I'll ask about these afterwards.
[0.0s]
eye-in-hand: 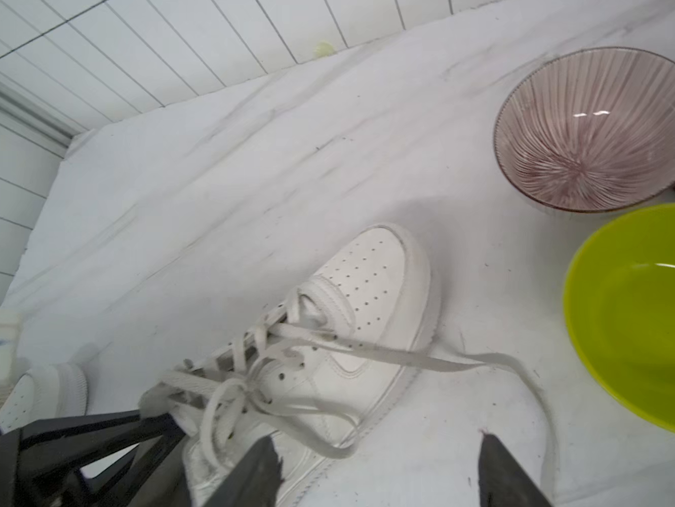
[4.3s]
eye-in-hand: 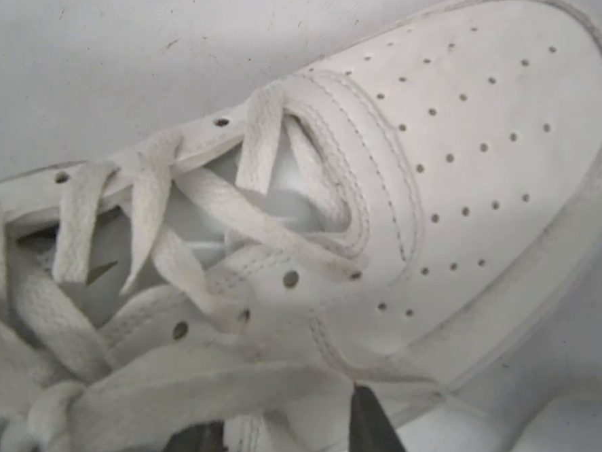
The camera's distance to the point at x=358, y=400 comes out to 10cm.
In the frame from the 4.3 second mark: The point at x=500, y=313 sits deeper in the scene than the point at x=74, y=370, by 3cm.
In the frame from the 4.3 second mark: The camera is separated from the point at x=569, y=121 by 12cm.
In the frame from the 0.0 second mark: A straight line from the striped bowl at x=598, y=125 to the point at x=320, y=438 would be 28cm long.
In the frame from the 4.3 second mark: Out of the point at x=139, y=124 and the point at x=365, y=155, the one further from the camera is the point at x=139, y=124.
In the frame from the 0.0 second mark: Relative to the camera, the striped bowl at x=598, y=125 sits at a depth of 23cm.
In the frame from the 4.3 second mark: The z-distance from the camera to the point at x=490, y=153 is 12cm.
